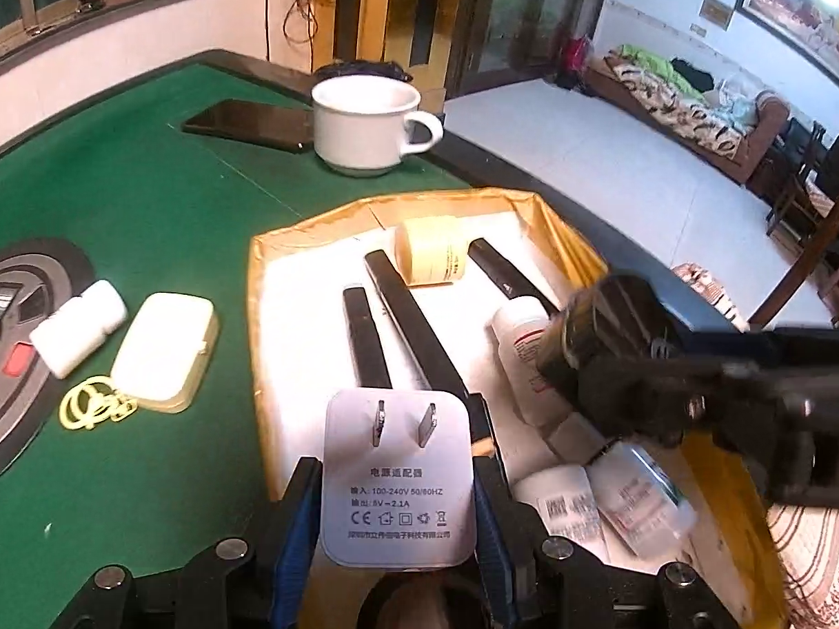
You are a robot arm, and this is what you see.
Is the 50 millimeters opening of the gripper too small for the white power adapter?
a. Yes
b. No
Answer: b
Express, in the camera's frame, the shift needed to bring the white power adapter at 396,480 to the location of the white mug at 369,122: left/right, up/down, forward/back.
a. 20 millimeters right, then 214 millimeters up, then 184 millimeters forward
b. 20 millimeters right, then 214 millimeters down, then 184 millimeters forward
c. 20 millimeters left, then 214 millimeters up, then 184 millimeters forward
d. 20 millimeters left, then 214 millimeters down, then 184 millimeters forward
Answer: c
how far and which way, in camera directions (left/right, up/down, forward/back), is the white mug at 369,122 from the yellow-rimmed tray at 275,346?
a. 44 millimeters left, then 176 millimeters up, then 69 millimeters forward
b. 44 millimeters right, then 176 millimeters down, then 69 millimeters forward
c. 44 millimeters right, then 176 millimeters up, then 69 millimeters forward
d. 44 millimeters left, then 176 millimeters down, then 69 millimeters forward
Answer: c
